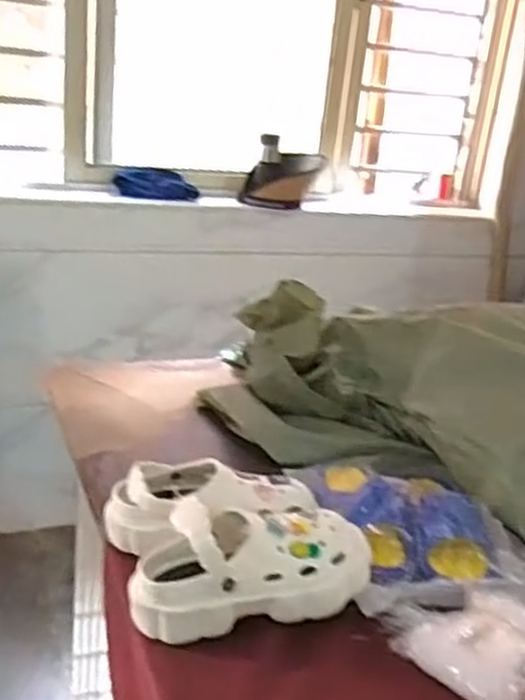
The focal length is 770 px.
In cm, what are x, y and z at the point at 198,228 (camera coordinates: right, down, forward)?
(-14.8, -28.0, 180.2)

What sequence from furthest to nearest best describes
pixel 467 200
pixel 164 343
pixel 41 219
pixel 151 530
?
pixel 467 200, pixel 164 343, pixel 41 219, pixel 151 530

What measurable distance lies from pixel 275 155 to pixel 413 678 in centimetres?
132.4

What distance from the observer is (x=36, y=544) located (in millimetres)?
1760

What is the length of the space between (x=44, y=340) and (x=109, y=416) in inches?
29.39

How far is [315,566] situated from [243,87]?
1340mm

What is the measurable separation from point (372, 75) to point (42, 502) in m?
1.408

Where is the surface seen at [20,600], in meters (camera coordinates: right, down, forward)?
(-0.521, 0.540, 1.647)

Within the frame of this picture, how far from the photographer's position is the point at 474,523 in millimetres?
930

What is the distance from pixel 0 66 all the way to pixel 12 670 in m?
1.309

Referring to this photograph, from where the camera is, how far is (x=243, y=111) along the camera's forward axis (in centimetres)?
185.8

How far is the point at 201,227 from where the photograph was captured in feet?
5.911

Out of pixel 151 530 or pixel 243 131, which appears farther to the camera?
pixel 243 131

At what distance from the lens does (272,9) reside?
1.794m

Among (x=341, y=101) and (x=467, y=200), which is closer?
(x=341, y=101)

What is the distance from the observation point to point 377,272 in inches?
78.97

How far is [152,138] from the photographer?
5.984 feet

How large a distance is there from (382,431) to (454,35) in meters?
1.307

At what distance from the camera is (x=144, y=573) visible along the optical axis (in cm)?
79.5

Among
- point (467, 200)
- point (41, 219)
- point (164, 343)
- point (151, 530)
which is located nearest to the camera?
point (151, 530)

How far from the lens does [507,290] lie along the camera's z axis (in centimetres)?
203.5

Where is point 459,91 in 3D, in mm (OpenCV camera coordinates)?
(525, -687, 2073)

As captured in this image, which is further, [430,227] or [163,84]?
[430,227]
